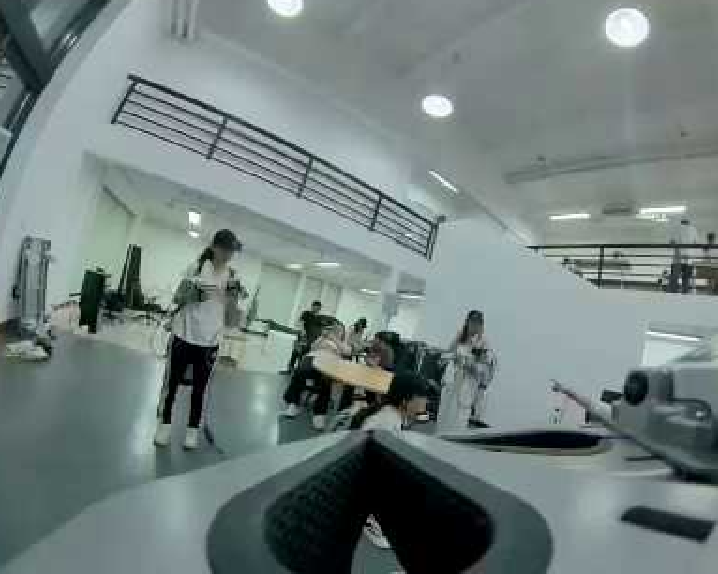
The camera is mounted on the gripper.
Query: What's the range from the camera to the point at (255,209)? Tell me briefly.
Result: Roughly 13.5 ft.
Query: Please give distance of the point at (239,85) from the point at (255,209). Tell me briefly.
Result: Somewhere around 6.9 ft.
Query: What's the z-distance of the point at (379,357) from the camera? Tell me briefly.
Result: About 12.1 ft.
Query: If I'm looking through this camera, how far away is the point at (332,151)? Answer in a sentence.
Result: I'd estimate 15.9 ft.
